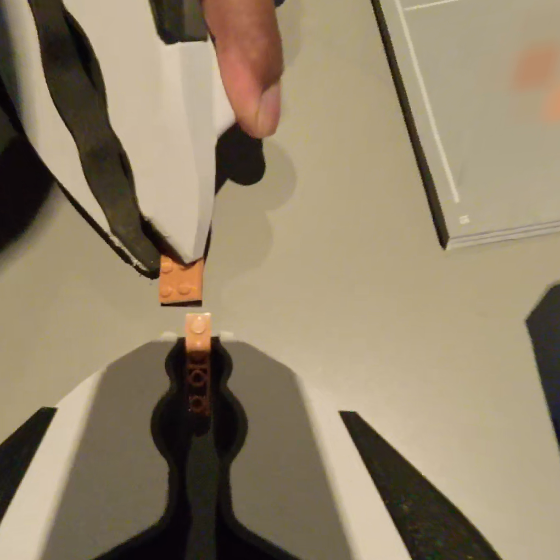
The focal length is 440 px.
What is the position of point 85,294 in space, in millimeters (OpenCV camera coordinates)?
(-71, 5, 153)

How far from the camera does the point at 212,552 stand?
0.122 metres

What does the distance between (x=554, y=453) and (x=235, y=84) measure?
0.142 meters

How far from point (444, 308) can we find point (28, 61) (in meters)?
0.146

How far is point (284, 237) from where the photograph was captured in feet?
0.546

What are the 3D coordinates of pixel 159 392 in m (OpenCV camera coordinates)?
(-0.027, 0.025, 0.094)

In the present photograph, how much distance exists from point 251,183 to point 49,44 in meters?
0.077

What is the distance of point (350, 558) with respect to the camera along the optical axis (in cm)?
6.2

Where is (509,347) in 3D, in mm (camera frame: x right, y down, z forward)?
(71, 23, 155)

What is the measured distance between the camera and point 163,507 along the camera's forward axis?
0.065 metres

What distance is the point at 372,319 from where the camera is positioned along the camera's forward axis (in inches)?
6.14

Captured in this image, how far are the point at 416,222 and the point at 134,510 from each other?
0.139m

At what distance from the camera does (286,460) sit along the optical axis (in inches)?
3.13

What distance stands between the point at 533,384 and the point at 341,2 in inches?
6.38

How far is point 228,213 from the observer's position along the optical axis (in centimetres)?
16.9

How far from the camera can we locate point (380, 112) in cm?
18.8

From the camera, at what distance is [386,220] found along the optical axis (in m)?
0.171
